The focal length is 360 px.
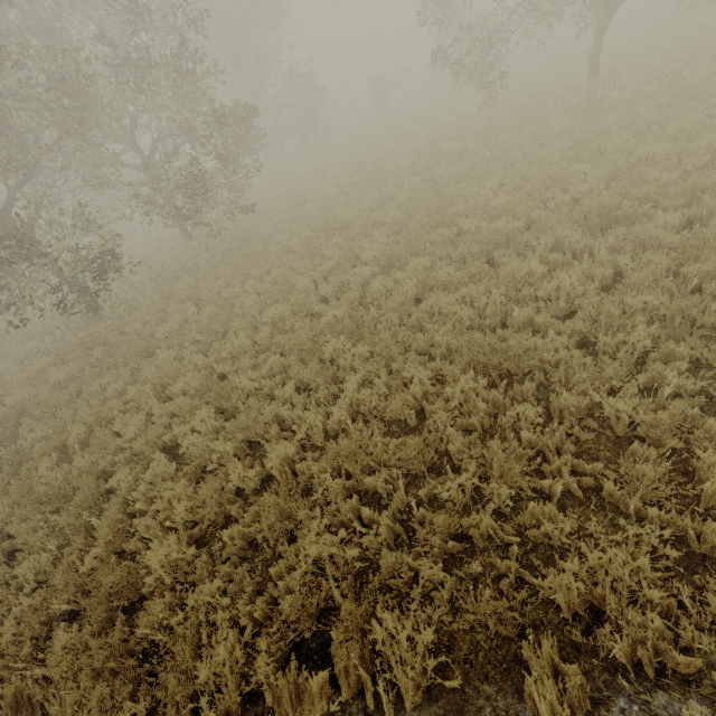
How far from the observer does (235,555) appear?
182 inches

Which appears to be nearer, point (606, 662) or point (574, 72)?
point (606, 662)

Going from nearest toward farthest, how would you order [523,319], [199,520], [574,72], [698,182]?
[199,520]
[523,319]
[698,182]
[574,72]

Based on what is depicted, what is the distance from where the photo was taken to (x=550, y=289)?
568 cm

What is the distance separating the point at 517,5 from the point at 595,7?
2.74 metres

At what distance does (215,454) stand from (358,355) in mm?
3017

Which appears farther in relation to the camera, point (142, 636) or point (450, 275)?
point (450, 275)

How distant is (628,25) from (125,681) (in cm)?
3308

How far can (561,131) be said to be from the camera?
11.5 m

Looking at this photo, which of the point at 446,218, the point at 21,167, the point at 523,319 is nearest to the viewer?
the point at 523,319

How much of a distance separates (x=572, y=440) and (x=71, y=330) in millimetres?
16754

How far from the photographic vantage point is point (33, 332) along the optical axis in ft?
50.4

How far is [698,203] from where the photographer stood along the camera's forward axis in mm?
6352

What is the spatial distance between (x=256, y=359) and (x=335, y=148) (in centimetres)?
2191

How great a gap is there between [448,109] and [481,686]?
2414cm

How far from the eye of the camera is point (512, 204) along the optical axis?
824cm

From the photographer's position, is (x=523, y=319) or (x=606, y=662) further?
(x=523, y=319)

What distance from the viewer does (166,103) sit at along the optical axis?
11969mm

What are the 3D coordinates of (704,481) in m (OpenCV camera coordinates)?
(3.28, 1.17, 3.39)

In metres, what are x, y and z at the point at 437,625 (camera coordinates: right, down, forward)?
(0.77, 2.58, 3.45)

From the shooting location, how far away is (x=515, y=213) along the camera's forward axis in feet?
27.0

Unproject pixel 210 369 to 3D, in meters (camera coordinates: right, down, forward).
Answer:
(-3.50, 0.28, 8.51)

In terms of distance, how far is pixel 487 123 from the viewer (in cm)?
1452
